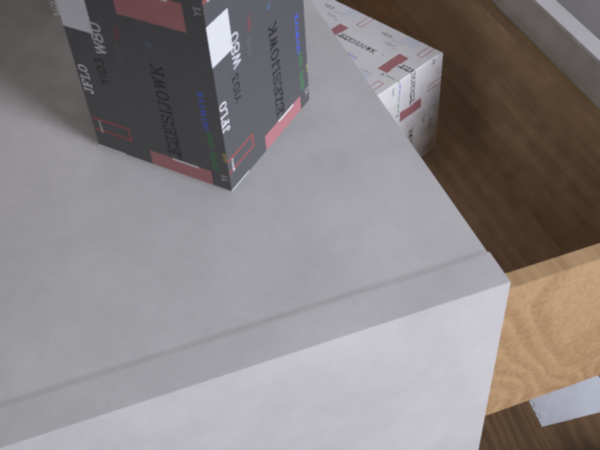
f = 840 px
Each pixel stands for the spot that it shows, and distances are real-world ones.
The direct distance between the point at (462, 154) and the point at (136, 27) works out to 309 mm.
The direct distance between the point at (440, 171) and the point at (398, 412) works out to 246 mm.
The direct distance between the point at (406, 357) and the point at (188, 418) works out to 84 mm.
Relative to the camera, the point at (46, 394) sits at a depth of 284 mm.
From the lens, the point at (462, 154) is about 566 mm away.
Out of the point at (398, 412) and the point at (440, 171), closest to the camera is the point at (398, 412).
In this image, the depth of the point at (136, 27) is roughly 309 mm.
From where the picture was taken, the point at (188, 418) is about 296 mm away.
